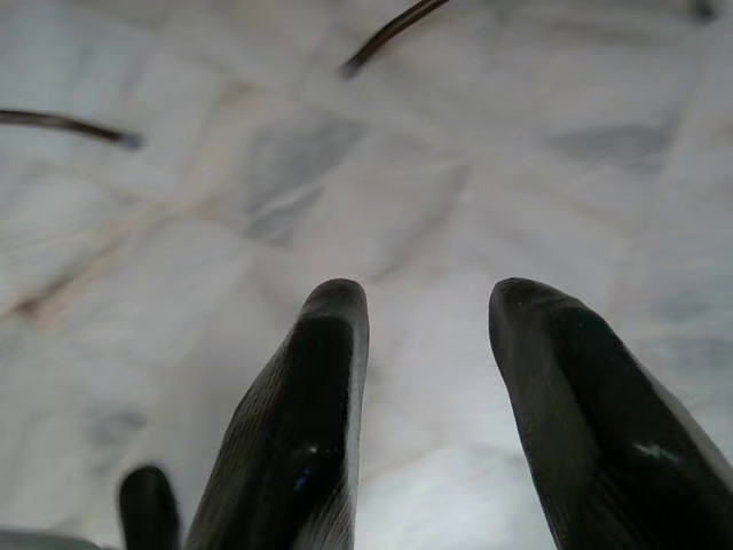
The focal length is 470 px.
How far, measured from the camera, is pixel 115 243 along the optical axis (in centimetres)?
77.5

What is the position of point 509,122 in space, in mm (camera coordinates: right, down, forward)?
(246, -262, 803)

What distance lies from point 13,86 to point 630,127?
3.635ft

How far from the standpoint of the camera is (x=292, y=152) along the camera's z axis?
79.5cm

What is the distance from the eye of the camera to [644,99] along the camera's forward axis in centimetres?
81.0

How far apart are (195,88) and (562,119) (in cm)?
65.3

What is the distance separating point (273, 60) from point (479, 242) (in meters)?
0.493

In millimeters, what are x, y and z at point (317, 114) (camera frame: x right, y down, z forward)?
(-87, -278, 809)

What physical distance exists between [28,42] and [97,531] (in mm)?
856

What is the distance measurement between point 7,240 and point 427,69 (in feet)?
2.576

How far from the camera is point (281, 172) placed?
78.8cm

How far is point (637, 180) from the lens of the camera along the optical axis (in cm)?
78.6

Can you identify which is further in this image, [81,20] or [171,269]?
[81,20]

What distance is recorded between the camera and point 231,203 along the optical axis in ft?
2.557

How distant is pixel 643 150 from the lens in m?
0.794

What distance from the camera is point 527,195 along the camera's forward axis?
0.781 meters

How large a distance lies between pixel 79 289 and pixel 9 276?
0.126 meters

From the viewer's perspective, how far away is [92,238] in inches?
30.62

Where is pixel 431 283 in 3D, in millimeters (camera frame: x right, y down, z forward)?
(100, 18, 730)
